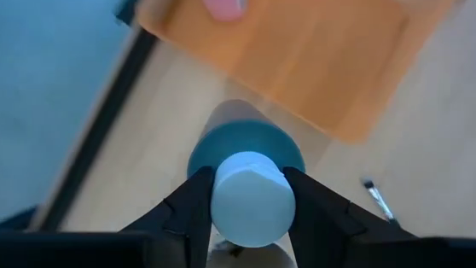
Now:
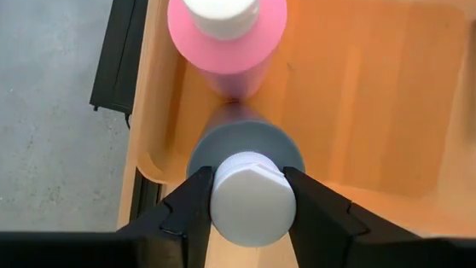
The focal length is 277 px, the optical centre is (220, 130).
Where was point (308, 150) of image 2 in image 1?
[259, 70]
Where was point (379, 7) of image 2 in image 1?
out of view
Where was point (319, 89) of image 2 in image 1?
[282, 30]
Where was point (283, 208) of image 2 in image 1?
moved
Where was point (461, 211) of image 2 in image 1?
[345, 150]
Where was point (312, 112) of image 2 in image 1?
[272, 44]
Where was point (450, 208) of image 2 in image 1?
[339, 146]
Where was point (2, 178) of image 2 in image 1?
[14, 64]
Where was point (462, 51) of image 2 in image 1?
[388, 40]
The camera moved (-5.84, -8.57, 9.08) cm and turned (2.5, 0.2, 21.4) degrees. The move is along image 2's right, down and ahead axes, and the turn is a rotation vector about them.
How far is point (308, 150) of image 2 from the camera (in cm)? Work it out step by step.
Same point in image 1: (259, 70)
Lens distortion: small
Corrected for the turn = (259, 70) rotated by (-2.5, -0.2, -21.4) degrees = (236, 73)
Parallax in y = 73 - 150 = -77 px
Pixels from centre = 73 - 130 = -57 px
Depth = (focal length · move down - pixels from centre · move ahead) / parallax = (277 · (-8.57) - (-57) · 9.08) / (-77) = (-2373.89 - (-517.56)) / (-77) = -1856.33 / (-77) = 24.1 cm
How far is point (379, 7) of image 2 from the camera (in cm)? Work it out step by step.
Same point in image 1: out of view, so can't triangulate
Depth by eye ≈ 22.8 cm
